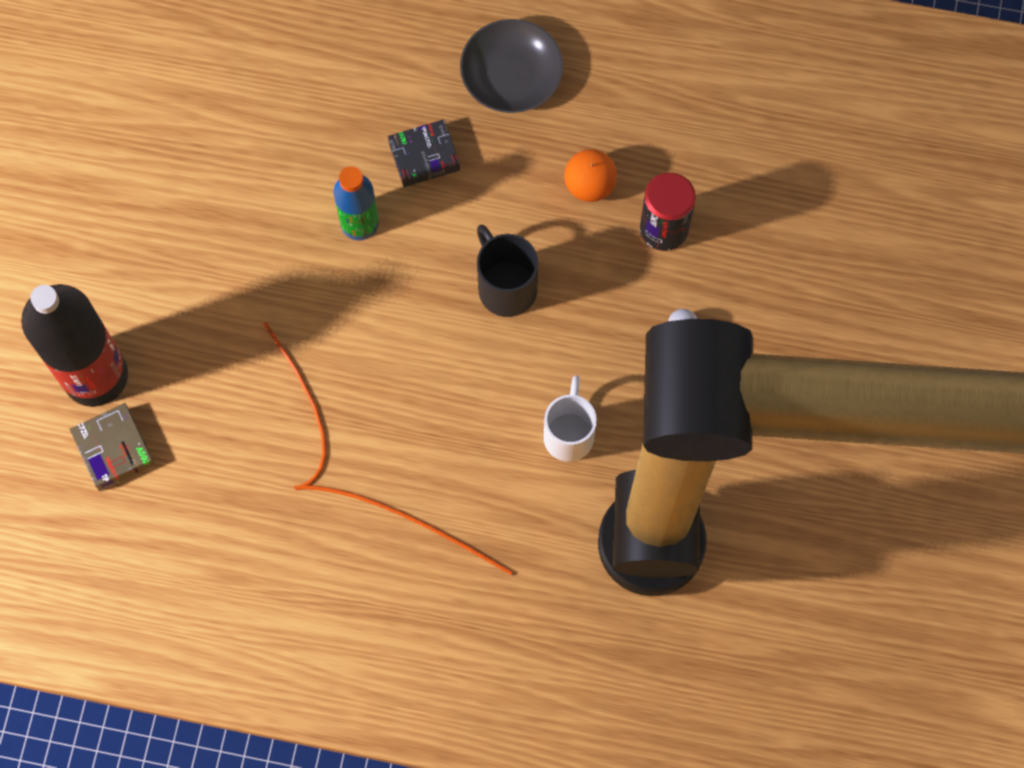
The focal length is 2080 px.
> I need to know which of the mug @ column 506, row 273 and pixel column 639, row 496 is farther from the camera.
The mug @ column 506, row 273.
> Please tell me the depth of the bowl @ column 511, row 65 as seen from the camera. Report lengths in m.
2.86 metres.
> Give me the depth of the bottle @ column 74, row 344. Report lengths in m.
2.50 metres.
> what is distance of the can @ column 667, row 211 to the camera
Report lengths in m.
2.67 metres.
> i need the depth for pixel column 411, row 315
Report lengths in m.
2.76 metres.
